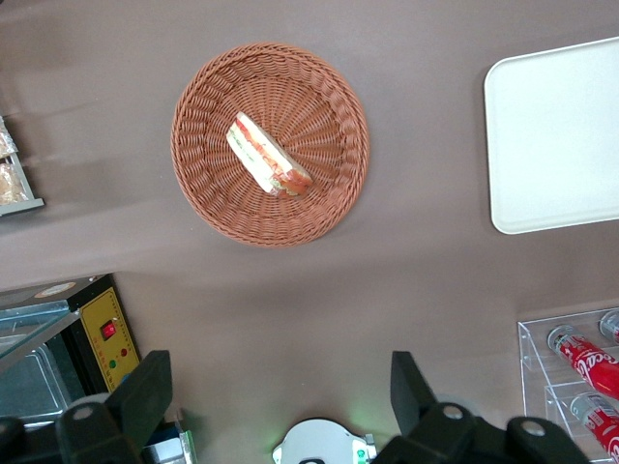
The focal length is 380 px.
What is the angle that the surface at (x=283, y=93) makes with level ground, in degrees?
around 3°
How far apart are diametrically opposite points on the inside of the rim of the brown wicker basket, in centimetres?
around 27.5 cm
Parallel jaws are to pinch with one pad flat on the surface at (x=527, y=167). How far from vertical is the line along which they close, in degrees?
around 0°
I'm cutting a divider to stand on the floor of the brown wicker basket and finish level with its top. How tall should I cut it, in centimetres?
around 5.6 cm
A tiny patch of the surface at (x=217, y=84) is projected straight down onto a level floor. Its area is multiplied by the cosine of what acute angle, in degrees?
around 54°
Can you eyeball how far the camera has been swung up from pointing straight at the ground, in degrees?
around 15°
